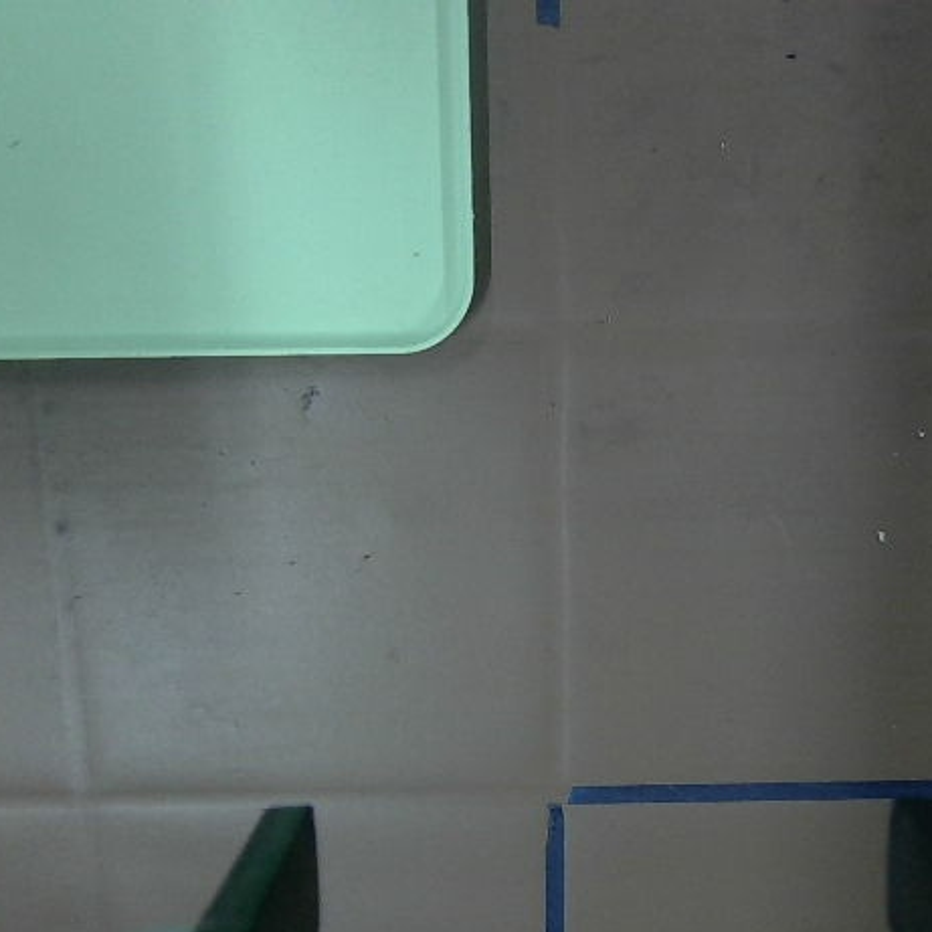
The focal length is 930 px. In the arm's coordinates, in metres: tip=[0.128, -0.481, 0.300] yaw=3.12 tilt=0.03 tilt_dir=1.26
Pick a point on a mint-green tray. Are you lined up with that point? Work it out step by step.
Mint-green tray: at (116, 176)
Spot straight below the gripper: (560, 527)
Offset right in the image ≈ -0.201 m
Offset up in the image ≈ 0.167 m
Image right, in the arm's axes = (cos(yaw), sin(yaw)) = (cos(3.12), sin(3.12)) = (-1.000, 0.022)
Image up, in the arm's axes = (-sin(yaw), cos(yaw)) = (-0.022, -1.000)
Move = offset right × image right + offset up × image up = -0.201 × (-1.000, 0.022) + 0.167 × (-0.022, -1.000) = (0.197, -0.171) m
Goal = tip + move = (0.128, -0.481) + (0.197, -0.171) = (0.325, -0.652) m
Length of the move = √(0.197² + (-0.171)²) = 0.261 m
Lined up (within 0.02 m)? 0.261 ≥ 0.02, so no
